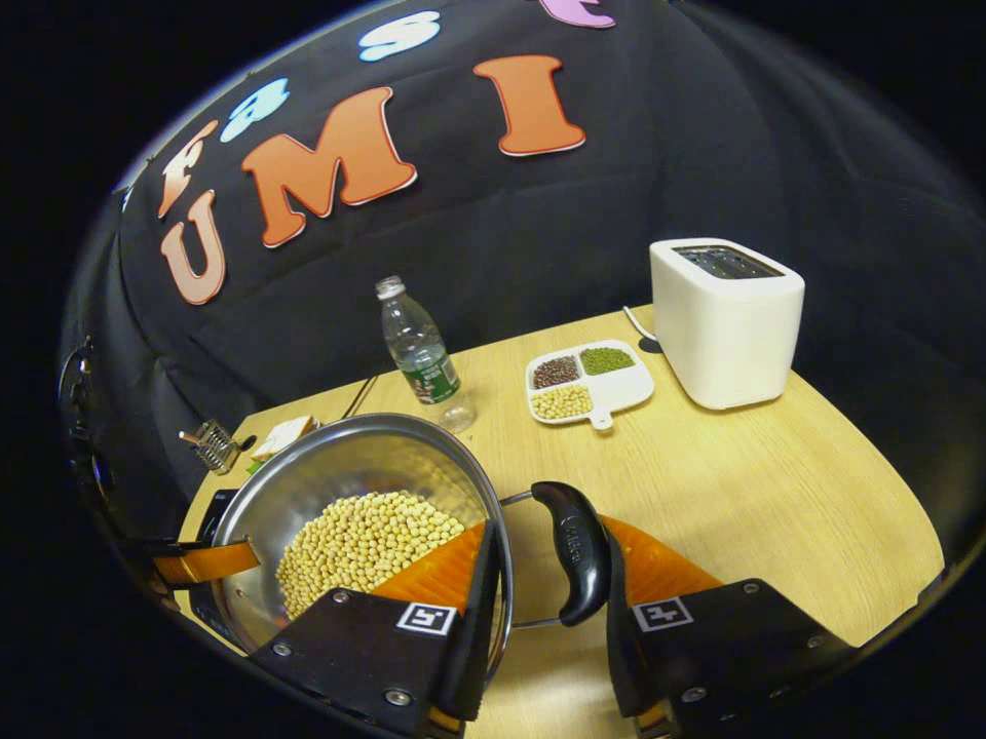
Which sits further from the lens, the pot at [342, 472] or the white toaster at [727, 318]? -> The white toaster.
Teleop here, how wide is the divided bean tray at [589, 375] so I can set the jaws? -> Around 15.8 centimetres.
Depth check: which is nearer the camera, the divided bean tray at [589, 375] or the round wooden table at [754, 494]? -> The round wooden table.
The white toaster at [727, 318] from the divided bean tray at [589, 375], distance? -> Around 20.3 centimetres.
